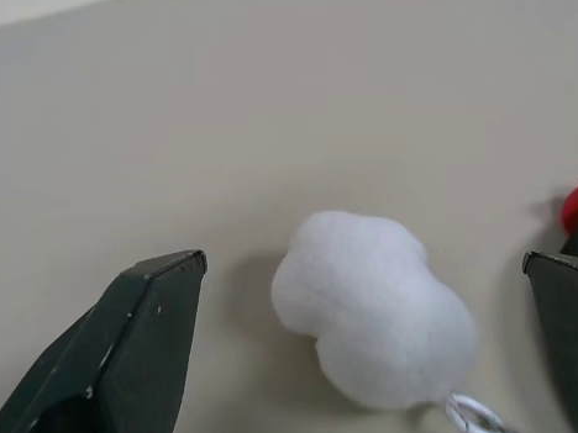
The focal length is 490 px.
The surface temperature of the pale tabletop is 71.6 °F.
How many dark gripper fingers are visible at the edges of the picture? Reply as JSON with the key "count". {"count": 2}
How far does the white pom-pom at (373, 306) lie from the point of view of this shot? A rough figure will do. About 5 in.
What is the depth value of the surface at (193, 262)? A rough figure will do. About 4 in.
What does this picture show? It shows a fluffy white, rounded object on a plain pale surface between two dark gripper fingers.
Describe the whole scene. A fluffy white object with rounded lobes rests on a plain, pale greyish surface, with a small silver-coloured metal loop beside it. Two dark gripper fingers reach in from the left and right edges. Part of something red shows at the right edge.
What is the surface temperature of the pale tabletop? 71.6 °F
